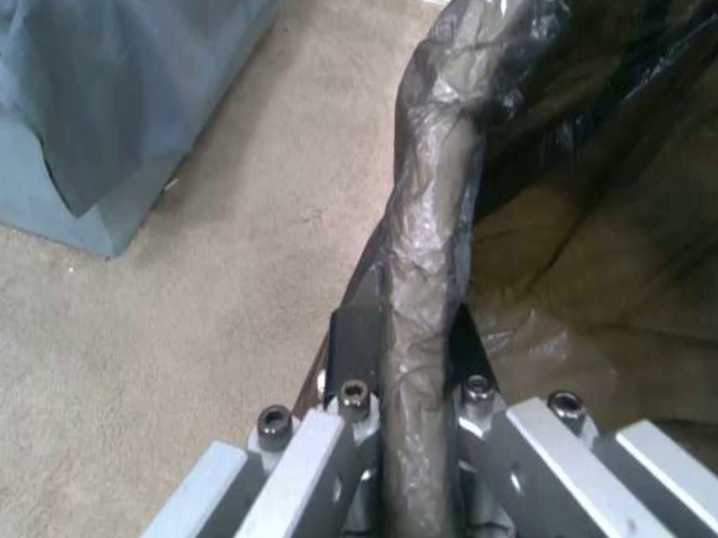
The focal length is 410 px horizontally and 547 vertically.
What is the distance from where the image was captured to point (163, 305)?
0.495 meters

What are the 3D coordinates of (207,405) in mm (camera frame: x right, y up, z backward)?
(-165, -112, -436)

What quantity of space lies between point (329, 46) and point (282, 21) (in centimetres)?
12.1

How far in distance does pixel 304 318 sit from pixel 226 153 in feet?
0.899

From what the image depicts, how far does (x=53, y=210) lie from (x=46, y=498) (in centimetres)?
25.2

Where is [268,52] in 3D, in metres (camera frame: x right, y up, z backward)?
(-0.182, 0.325, -0.820)

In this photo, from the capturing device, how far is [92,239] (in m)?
0.507

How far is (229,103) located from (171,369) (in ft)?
1.338

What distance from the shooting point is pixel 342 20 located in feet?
3.033

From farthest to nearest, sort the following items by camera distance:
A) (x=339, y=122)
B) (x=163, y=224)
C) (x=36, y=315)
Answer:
(x=339, y=122) > (x=163, y=224) > (x=36, y=315)

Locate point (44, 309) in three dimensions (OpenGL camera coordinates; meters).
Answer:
(-0.370, -0.036, -0.470)

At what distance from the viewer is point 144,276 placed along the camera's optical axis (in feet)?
1.696

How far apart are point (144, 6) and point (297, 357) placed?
30.8 centimetres

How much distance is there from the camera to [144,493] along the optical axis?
15.13 inches

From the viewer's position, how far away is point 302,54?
0.831 m

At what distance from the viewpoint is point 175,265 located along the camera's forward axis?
53.1 centimetres

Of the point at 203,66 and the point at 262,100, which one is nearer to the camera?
the point at 203,66

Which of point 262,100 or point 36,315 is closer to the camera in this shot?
point 36,315

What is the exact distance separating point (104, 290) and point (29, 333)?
0.082 m

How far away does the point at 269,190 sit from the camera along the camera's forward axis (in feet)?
2.045

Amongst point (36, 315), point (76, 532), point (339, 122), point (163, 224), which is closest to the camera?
point (76, 532)

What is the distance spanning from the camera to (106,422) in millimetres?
414

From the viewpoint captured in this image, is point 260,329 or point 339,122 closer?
point 260,329
